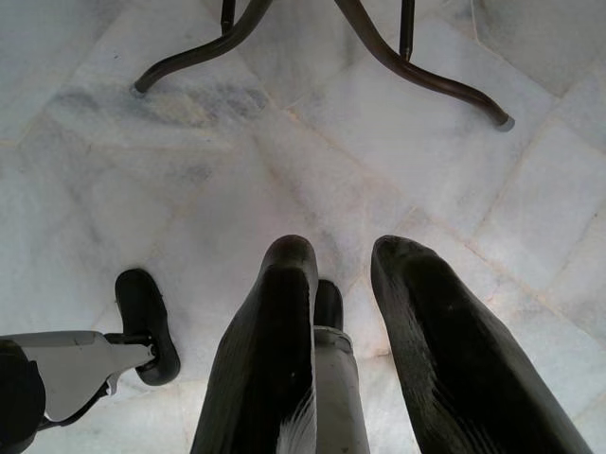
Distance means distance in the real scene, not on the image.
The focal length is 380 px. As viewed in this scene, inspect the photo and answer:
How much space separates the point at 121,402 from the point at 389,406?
45.0 centimetres

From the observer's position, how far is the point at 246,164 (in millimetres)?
662

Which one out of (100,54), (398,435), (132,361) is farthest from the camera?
(100,54)

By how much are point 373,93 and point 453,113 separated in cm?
14.1

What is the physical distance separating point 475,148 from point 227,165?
427mm

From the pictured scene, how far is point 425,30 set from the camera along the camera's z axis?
26.41 inches

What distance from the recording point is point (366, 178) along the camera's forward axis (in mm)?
652

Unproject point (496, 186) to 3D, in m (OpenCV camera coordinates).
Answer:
(0.326, -0.061, 0.644)

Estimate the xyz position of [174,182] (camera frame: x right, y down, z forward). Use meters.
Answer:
(-0.225, -0.071, 0.666)

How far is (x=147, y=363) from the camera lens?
1.953ft

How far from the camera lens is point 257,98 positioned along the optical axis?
670mm

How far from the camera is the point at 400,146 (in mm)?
654

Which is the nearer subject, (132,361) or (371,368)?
(132,361)

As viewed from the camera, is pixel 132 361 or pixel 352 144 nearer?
pixel 132 361

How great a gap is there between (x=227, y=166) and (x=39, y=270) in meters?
0.381

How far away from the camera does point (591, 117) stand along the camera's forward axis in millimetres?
651

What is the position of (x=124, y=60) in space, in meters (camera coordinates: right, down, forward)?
(-0.325, -0.296, 0.689)

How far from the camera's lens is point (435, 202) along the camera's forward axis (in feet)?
2.113

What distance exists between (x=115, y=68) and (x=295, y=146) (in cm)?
36.2

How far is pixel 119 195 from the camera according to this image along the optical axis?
26.39 inches

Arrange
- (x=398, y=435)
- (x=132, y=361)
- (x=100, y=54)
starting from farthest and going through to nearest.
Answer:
(x=100, y=54) → (x=398, y=435) → (x=132, y=361)

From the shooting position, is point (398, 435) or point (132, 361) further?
point (398, 435)

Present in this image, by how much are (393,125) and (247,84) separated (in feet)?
0.869
